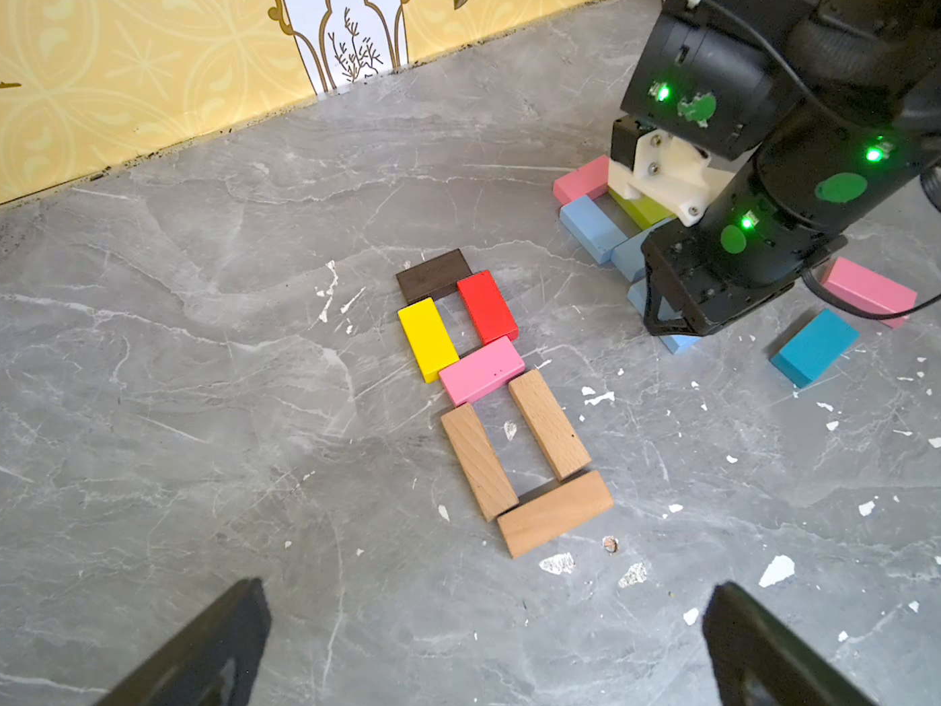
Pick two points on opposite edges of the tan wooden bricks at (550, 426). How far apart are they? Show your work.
Actual span ≈ 7.4 cm
Edge pixels: (521, 375), (576, 472)
Span in the image = √((576 − 521)² + (472 − 375)²) = 112 px
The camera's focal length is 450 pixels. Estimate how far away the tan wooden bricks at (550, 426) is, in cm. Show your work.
Depth = focal length × actual span / span in the image = 450 × 7.4 / 112 = 29.7 cm
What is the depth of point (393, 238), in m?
0.417
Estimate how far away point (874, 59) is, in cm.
15.7
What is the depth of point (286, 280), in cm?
40.2
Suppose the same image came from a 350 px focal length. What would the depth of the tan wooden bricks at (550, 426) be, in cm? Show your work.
Depth = focal length × actual span / span in the image = 350 × 7.4 / 112 = 23.1 cm
